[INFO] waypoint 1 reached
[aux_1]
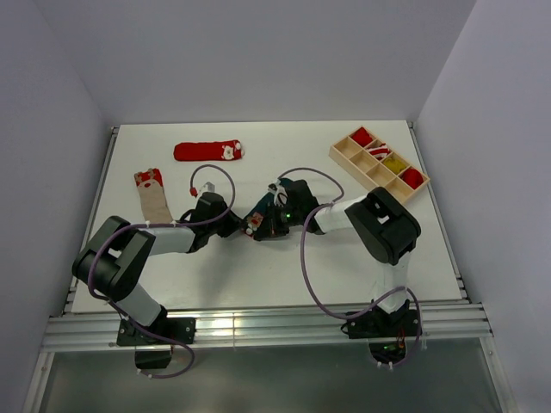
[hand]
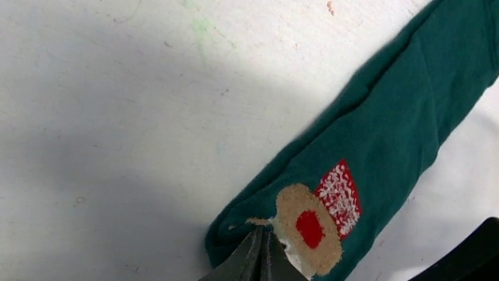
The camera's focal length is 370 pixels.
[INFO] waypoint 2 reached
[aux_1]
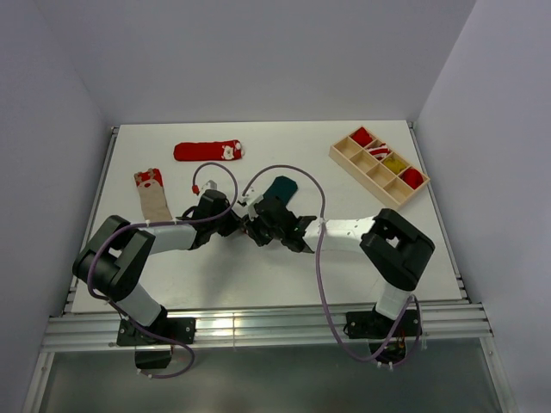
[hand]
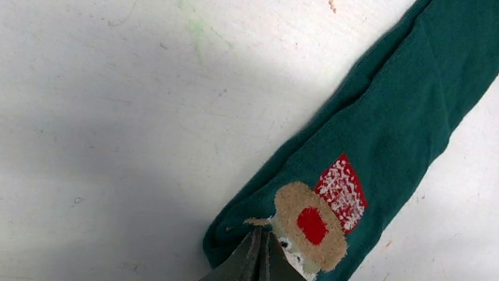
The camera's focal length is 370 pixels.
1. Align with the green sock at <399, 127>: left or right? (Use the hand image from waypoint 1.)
right
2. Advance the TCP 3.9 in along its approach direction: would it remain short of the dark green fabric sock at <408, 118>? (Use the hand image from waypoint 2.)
no
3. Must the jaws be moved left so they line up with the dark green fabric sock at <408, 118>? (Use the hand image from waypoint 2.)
no
